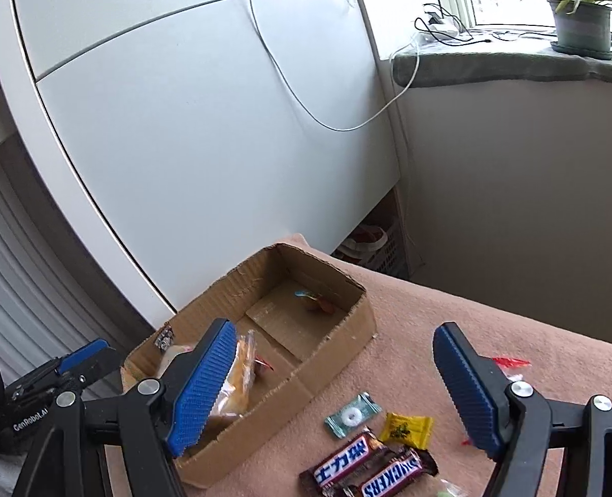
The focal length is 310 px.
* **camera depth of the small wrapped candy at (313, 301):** 0.35 m
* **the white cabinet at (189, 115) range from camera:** 0.37 m
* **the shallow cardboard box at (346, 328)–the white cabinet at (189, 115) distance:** 0.33 m
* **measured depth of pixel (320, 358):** 0.25 m
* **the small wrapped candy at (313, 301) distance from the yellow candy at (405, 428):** 0.18 m
